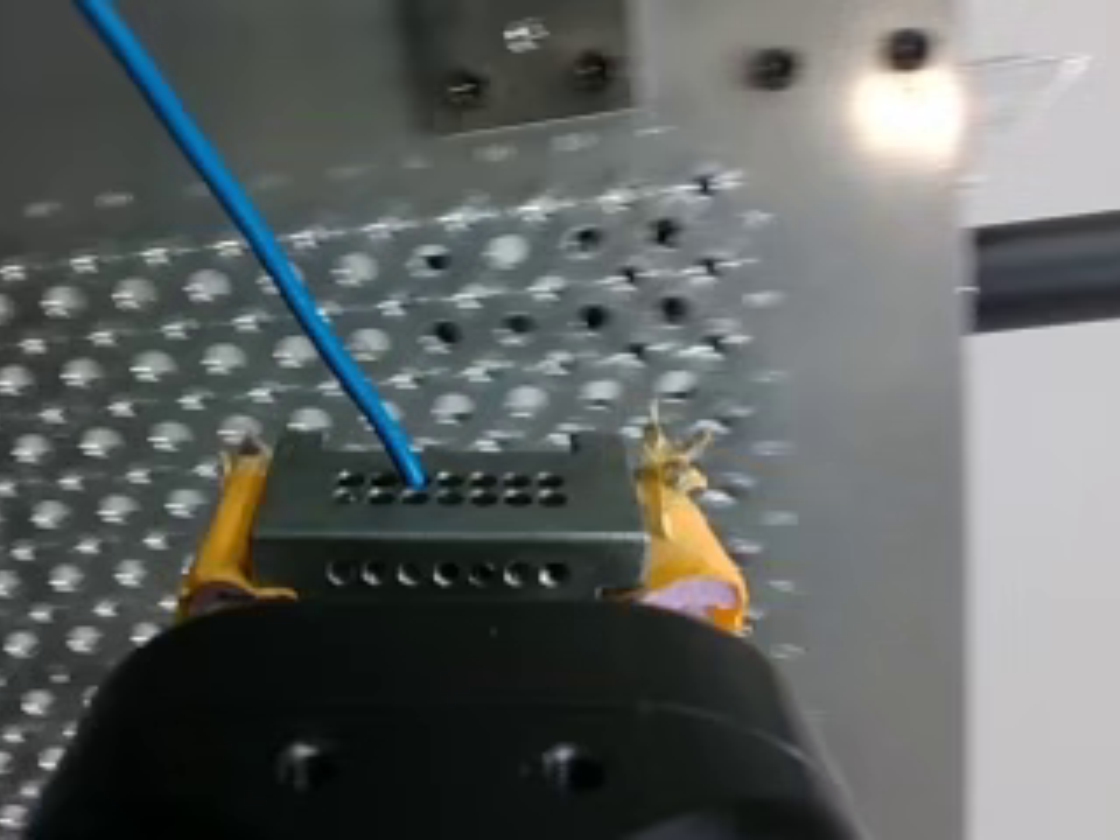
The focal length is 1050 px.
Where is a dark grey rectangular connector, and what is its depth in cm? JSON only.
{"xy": [523, 523], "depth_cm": 12.2}
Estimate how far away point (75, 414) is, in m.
0.294
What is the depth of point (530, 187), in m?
0.264
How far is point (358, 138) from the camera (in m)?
0.264
